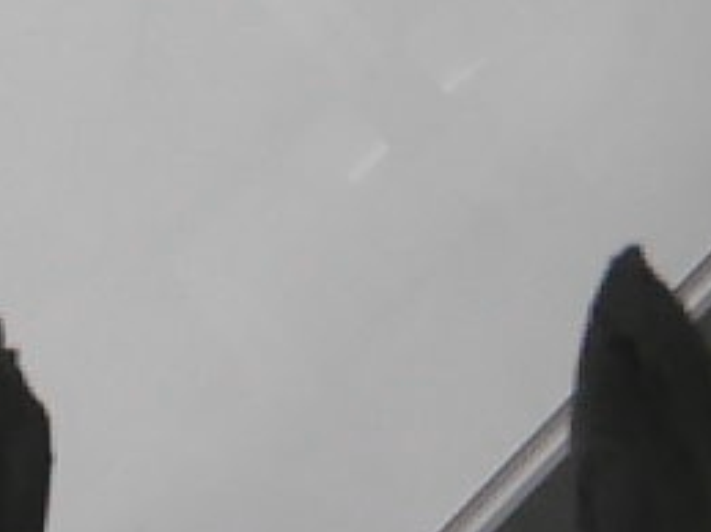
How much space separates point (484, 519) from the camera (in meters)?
0.48

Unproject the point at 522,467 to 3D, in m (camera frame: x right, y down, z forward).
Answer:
(0.057, 0.068, 0.478)

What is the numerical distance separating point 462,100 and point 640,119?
72mm

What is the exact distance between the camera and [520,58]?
41.3 centimetres

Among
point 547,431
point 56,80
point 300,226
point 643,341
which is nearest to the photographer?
point 643,341

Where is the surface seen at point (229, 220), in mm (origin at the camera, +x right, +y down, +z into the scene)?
(-36, -13, 387)

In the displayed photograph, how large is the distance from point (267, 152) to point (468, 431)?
0.14 metres

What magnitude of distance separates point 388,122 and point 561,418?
13.9cm

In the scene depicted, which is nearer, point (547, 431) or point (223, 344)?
point (223, 344)

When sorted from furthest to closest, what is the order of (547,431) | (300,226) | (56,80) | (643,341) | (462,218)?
(547,431), (462,218), (300,226), (56,80), (643,341)

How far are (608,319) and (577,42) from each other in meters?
0.32

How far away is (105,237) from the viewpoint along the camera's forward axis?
0.37 metres

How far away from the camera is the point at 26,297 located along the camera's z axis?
36.7 centimetres

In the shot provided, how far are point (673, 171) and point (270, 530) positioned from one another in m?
0.18

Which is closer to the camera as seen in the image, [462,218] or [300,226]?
[300,226]

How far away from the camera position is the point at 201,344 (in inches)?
15.74

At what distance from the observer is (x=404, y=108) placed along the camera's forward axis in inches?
15.74

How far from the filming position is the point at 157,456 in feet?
1.34

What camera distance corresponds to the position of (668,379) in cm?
10.3

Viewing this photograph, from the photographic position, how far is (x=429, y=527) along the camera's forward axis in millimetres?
475

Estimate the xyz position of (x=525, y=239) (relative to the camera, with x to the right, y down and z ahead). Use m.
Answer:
(0.055, -0.009, 0.444)

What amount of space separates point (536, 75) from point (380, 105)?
5.6cm

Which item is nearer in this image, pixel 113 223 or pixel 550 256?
pixel 113 223
